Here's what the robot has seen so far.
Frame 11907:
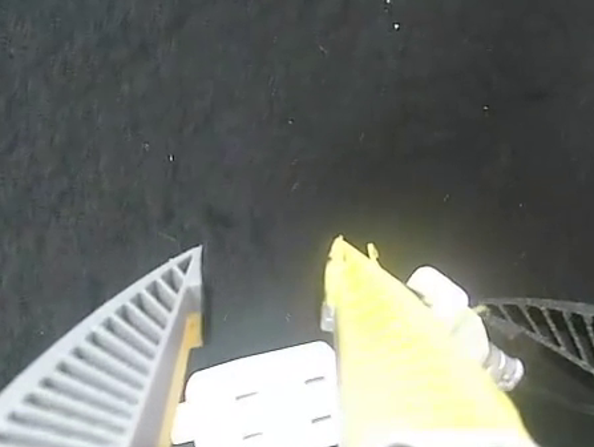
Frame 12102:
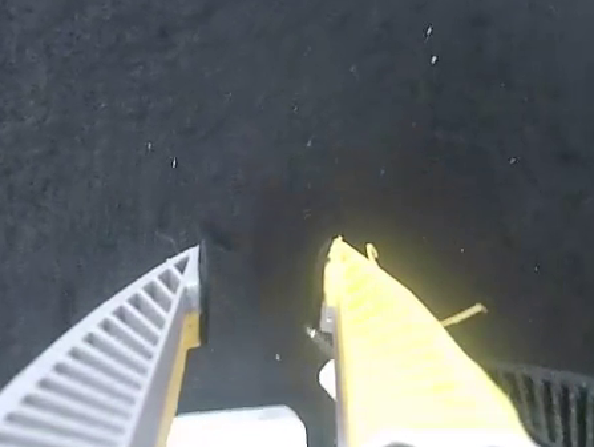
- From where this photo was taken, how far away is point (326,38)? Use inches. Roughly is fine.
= 8
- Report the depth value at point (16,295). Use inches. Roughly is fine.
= 7
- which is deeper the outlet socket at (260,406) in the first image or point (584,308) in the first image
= outlet socket at (260,406) in the first image
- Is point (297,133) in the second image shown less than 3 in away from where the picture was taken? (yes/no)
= no
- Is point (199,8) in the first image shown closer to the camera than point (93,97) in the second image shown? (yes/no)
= no
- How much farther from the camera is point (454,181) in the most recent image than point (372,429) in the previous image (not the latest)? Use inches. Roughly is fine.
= 5
